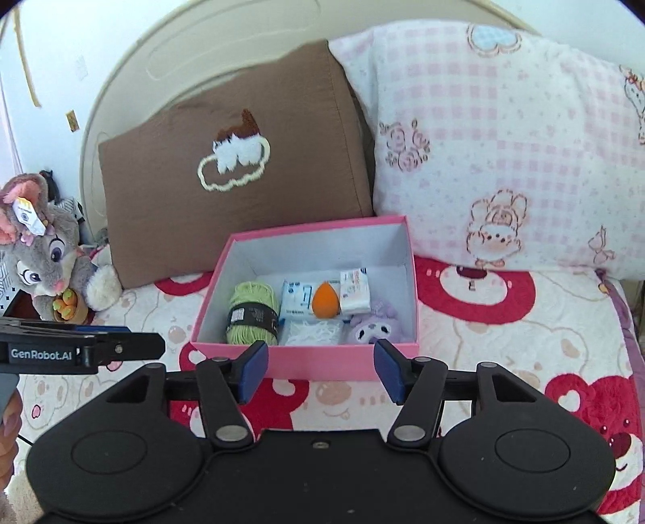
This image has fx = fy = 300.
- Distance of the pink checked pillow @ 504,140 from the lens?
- Approximately 0.321 meters.
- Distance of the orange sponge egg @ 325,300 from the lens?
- Approximately 0.435 meters.
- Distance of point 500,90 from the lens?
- Approximately 0.280 meters.
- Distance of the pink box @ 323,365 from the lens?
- Approximately 0.358 meters.
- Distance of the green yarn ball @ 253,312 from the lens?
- Approximately 0.421 meters.
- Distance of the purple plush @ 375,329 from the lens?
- Approximately 0.396 meters.
